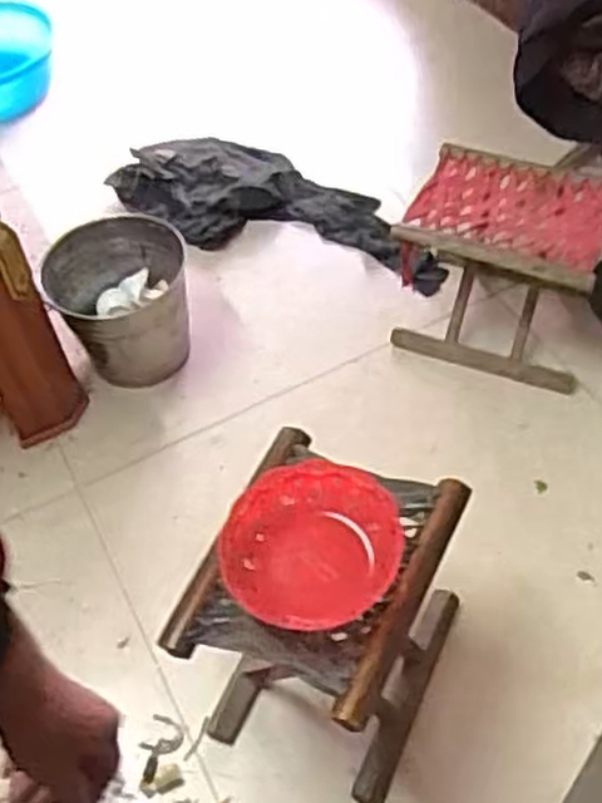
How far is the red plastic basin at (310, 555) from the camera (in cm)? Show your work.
Endpoints: (216, 544), (406, 544)
Real size: about 20.7 cm
Size in the image = 406 - 216 = 190 px
Focal length: about 910 px
Depth = focal length * real size / size in the image = 910 * 20.7 / 190 = 99.1 cm
